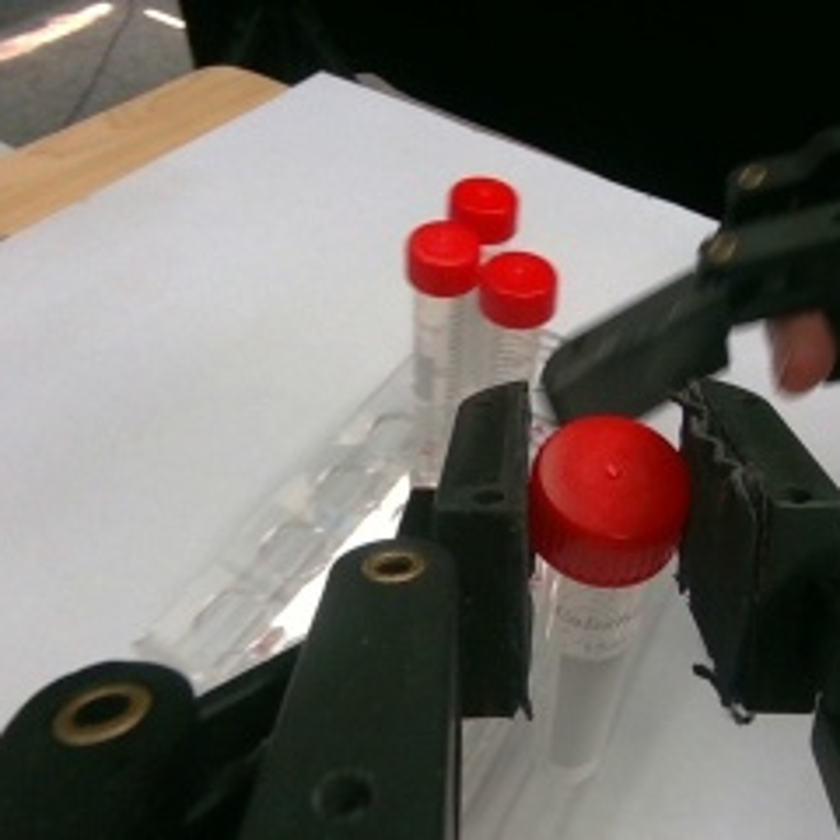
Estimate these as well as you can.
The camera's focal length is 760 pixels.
width check, the red screw cap at pixel (439, 243) vs 0.008 metres: is it wider
A) No
B) Yes

B

what depth is the red screw cap at pixel (439, 243) at
A) 0.590 metres
B) 0.347 metres
C) 0.120 metres
D) 0.204 metres

D

